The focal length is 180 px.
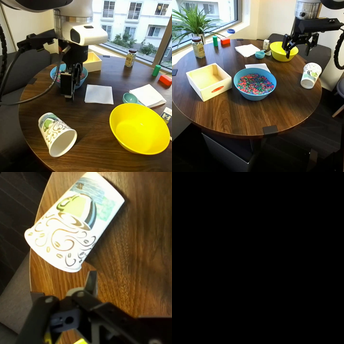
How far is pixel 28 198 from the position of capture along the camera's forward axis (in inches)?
55.25

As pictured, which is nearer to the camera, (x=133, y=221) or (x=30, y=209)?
(x=133, y=221)

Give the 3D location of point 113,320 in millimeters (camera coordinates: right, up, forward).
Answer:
(13, -30, 83)

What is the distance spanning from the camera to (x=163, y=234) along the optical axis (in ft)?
0.831

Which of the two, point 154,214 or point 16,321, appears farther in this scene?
point 16,321

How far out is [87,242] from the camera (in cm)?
22.9

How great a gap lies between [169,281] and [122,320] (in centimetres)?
22.8

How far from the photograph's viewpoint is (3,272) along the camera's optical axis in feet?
5.565

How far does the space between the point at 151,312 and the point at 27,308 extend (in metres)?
1.103

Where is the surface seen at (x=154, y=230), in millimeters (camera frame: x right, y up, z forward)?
(104, 42, 255)

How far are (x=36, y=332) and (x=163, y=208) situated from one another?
232 mm

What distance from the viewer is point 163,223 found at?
248 millimetres

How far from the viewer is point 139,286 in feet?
0.958

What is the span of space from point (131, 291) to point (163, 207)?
148 millimetres

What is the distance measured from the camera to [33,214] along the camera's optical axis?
144.0 centimetres

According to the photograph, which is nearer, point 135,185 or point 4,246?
point 135,185

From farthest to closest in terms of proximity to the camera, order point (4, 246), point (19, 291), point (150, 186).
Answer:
point (4, 246) > point (19, 291) > point (150, 186)

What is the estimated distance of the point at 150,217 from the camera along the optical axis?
0.820ft

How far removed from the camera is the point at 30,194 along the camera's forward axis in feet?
4.557

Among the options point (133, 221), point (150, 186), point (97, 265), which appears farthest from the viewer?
point (97, 265)

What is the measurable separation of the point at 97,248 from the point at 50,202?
0.101 m

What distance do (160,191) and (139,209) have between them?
1.48 inches

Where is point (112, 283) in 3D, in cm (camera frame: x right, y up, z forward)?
(4.7, -4.5, 30.2)
